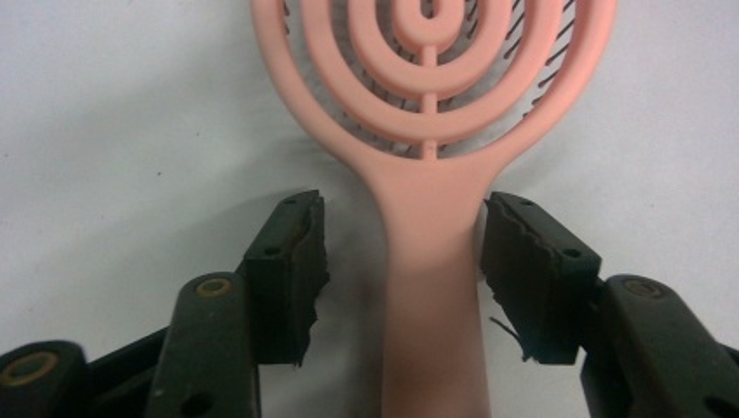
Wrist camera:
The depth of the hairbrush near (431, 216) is 8.4 centimetres.
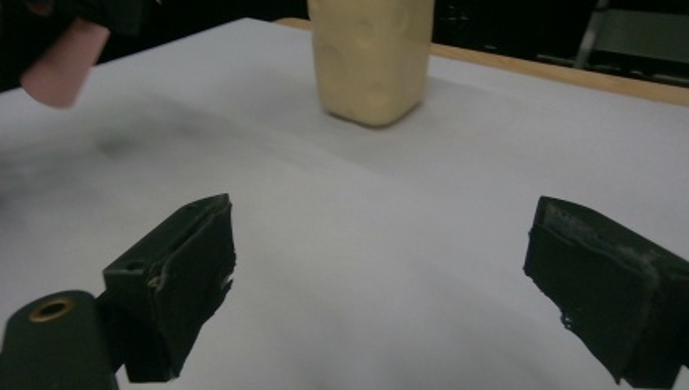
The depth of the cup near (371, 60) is 26.6 centimetres.
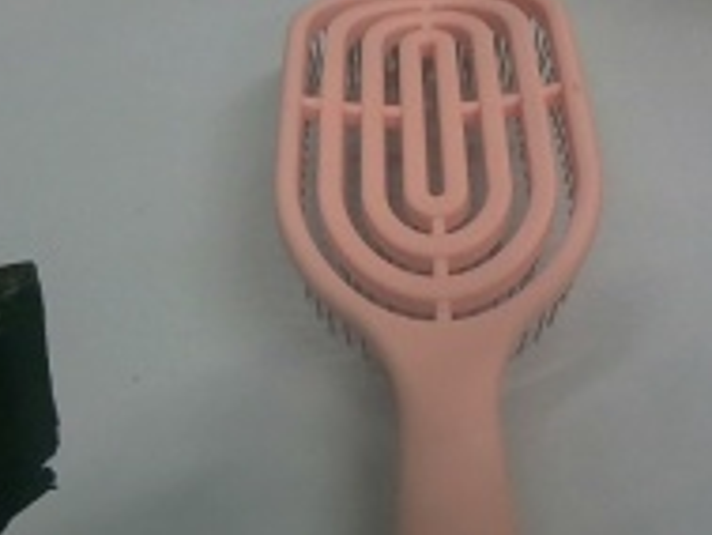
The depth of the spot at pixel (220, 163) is 23.7 centimetres.
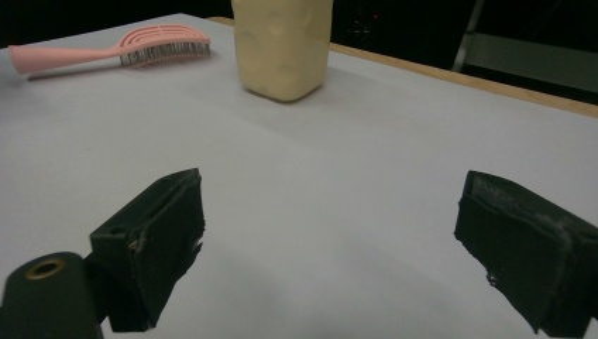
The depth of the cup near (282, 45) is 28.7 centimetres.
